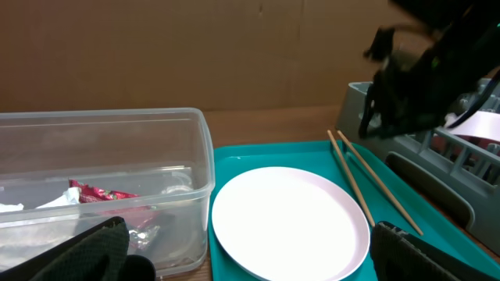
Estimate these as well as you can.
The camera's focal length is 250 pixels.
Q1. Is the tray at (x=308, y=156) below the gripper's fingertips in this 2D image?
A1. No.

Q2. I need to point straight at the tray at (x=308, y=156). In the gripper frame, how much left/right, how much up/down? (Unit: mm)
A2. It's 104 mm right and 155 mm down in the gripper's frame.

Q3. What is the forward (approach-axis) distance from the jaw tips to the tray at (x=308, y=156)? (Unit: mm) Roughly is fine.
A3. Still 331 mm.

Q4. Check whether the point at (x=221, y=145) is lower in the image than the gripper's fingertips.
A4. No.

